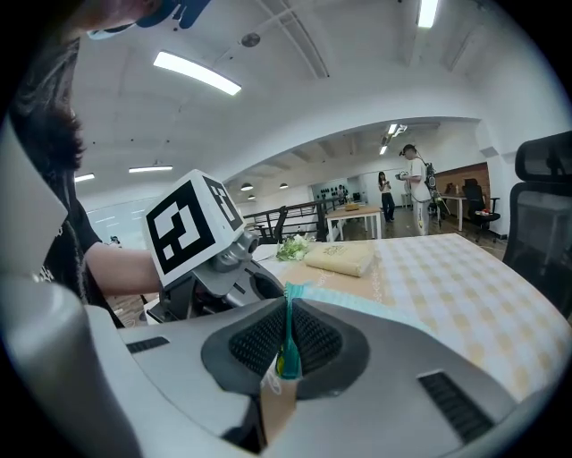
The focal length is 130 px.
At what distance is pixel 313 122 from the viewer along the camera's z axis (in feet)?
7.382

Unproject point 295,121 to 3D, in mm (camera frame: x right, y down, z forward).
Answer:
(138, -2358, 2387)

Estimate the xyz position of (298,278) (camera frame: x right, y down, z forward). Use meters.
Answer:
(0.034, 0.159, 0.448)

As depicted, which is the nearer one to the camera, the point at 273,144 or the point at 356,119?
the point at 356,119

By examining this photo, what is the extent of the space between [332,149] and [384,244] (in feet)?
17.272

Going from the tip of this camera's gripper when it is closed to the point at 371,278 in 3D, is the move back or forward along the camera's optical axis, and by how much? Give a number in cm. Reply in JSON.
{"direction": "forward", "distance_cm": 24.1}

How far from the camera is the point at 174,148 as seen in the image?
10.655ft

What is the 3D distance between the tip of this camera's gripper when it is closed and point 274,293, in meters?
0.063

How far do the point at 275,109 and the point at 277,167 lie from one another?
255.6 cm

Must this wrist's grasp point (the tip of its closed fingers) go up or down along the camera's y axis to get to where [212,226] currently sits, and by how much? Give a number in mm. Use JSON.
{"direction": "up", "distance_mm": 57}

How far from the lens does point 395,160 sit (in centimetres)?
413.1

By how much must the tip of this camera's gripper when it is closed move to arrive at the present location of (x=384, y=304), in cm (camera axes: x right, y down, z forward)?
(22.0, 10.8, 13.5)

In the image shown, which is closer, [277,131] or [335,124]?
[335,124]

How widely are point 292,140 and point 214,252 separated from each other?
3.155m

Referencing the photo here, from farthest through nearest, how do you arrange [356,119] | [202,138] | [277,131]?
[202,138] → [277,131] → [356,119]

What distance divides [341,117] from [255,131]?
206.0 centimetres

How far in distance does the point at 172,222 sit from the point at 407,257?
0.605m

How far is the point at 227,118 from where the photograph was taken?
2.963m

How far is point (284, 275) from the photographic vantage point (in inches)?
19.46

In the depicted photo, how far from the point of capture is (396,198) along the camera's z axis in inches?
180.47

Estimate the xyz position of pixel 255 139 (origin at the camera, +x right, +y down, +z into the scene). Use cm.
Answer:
(-84.1, -229.9, 292.7)

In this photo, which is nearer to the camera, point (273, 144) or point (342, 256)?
point (342, 256)

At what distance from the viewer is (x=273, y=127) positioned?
8.656ft

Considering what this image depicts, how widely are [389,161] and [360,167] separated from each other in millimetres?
1230

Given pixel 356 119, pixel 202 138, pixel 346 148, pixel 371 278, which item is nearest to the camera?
pixel 371 278

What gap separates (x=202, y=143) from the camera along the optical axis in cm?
359.0

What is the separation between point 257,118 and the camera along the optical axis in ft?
8.852
